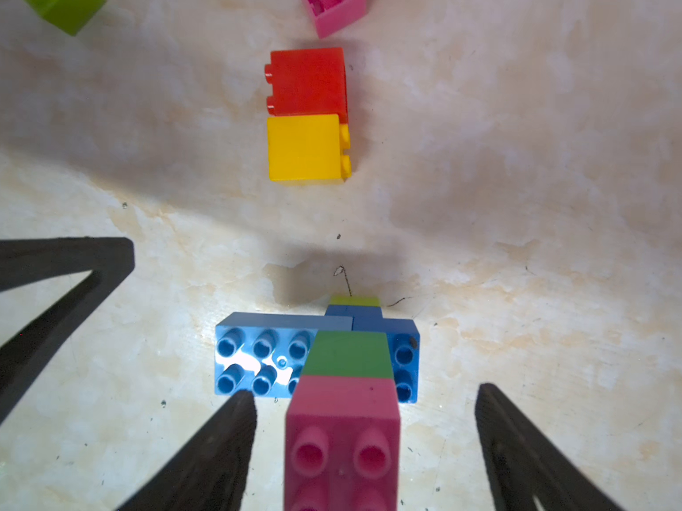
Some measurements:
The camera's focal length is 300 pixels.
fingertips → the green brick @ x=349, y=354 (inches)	0.9
